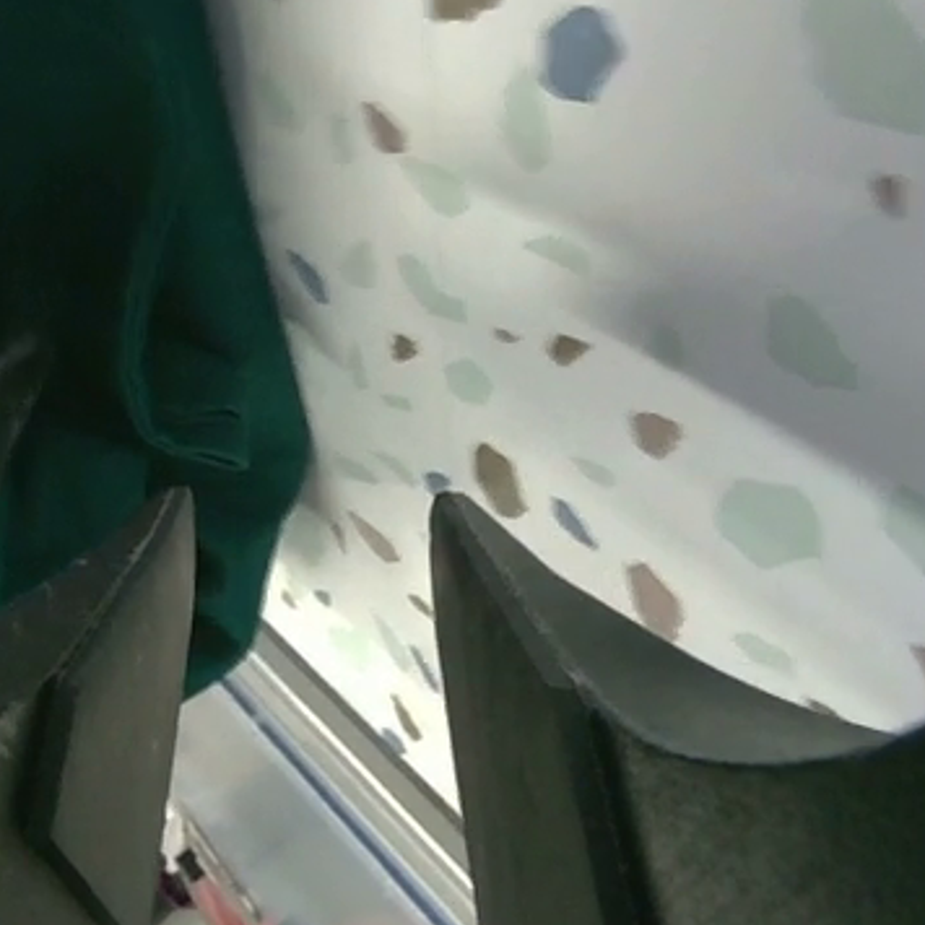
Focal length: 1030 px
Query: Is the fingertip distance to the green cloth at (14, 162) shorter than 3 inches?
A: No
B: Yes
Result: A: No
